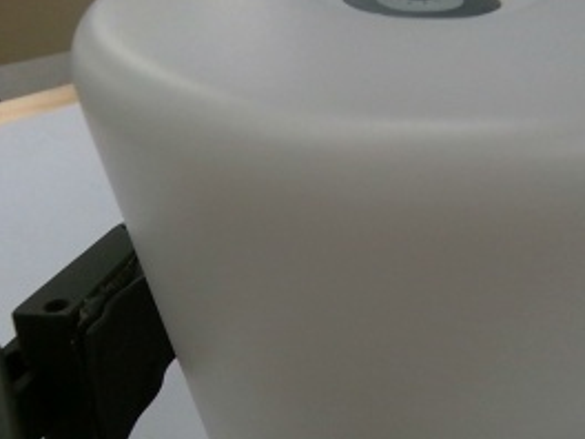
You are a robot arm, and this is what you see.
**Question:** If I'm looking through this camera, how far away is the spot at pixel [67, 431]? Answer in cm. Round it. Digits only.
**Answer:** 7

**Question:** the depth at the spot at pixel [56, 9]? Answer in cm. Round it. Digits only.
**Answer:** 145

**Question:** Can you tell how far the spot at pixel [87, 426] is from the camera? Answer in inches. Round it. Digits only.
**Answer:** 3

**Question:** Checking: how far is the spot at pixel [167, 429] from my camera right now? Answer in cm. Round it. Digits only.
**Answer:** 17

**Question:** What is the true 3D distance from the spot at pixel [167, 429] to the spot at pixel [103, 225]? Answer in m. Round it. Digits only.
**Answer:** 0.13

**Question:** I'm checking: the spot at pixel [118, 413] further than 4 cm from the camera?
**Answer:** Yes.

